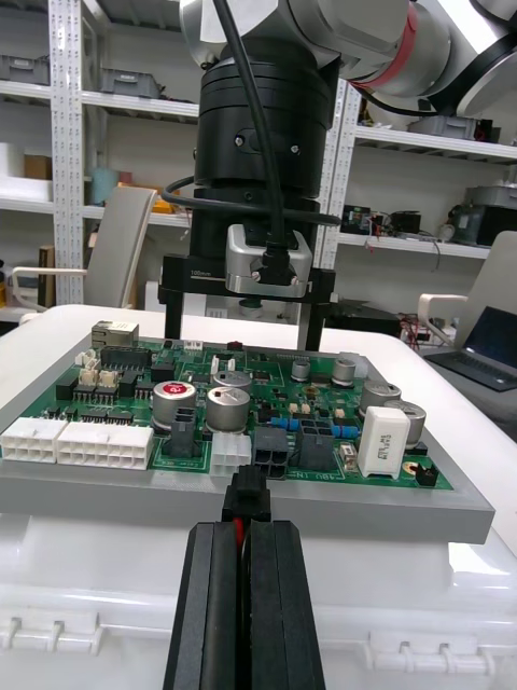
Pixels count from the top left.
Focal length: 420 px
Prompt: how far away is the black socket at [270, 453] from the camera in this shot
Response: 14.9cm.

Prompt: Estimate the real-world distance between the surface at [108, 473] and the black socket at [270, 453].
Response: 5.6cm.

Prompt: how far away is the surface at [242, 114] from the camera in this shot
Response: 24.8cm.

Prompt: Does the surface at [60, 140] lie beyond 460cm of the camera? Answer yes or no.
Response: No.

